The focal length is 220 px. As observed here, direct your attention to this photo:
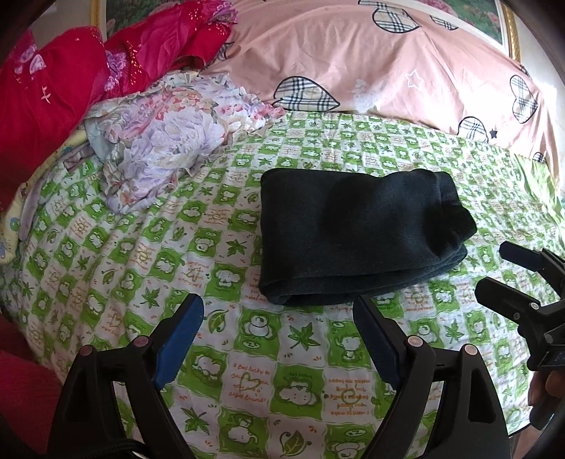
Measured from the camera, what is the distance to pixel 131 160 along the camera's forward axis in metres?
0.298

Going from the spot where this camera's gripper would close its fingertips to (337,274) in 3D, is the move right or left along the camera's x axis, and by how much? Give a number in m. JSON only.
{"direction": "right", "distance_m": 0.046}

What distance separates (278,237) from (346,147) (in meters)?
0.303

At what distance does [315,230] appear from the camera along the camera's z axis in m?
0.187

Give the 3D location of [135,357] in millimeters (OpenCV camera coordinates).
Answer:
(-52, 44, 57)

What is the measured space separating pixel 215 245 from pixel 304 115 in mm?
430

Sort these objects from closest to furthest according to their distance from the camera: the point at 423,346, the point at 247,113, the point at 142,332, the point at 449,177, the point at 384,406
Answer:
the point at 423,346 → the point at 384,406 → the point at 142,332 → the point at 449,177 → the point at 247,113

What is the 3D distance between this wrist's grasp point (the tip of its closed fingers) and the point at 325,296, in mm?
66

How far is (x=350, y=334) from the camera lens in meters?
0.167

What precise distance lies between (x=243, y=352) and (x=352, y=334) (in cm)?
9.4

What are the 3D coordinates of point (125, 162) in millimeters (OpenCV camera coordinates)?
(-268, -130, 297)

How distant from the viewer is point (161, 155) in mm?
318

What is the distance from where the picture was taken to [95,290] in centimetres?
18.4

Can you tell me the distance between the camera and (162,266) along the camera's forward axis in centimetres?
22.4

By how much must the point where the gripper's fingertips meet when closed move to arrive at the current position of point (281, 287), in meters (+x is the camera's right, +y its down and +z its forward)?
(0.003, 0.005, 0.036)

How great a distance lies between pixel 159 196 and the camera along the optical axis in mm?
317

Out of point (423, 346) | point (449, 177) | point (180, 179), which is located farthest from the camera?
point (180, 179)

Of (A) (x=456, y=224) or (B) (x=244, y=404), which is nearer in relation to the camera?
(B) (x=244, y=404)

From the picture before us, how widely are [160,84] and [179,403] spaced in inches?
20.52

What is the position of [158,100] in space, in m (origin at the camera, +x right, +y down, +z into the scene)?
(-0.241, -0.273, 0.323)

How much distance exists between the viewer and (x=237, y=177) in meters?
0.343

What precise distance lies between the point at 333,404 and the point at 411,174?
248 mm

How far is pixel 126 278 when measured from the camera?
0.201m

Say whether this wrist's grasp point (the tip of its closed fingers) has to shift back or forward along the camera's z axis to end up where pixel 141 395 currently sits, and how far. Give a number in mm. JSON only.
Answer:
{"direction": "back", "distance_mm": 89}

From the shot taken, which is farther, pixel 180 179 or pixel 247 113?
pixel 247 113

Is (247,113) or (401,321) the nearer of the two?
(401,321)

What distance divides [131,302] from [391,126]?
61.0 cm
